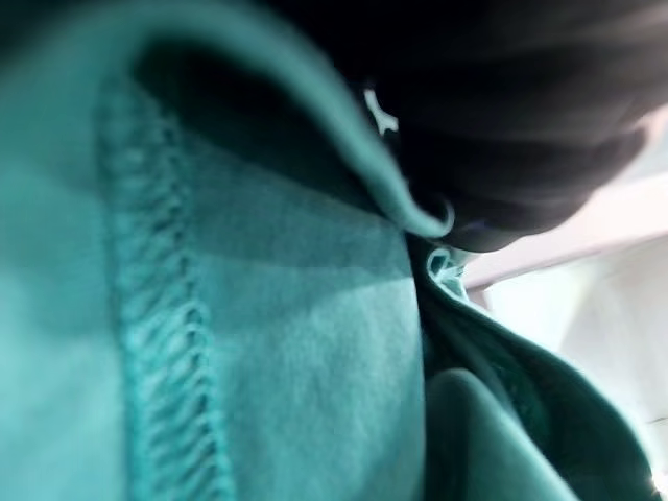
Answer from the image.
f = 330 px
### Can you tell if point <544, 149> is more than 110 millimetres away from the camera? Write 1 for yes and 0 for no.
0

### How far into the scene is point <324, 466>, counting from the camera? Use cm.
6.1

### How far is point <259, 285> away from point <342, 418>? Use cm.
3.1

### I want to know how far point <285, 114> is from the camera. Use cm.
6.4

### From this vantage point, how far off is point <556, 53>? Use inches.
2.2

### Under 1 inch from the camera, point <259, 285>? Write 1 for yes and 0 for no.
0

